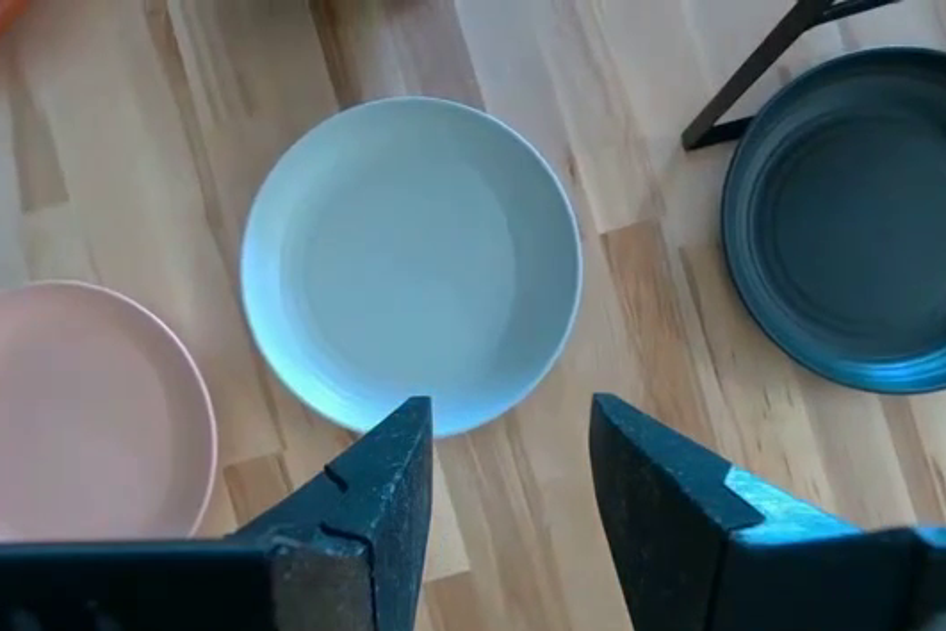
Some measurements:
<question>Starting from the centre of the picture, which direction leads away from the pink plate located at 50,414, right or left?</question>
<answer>Right</answer>
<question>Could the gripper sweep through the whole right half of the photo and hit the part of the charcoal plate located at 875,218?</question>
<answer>Yes</answer>
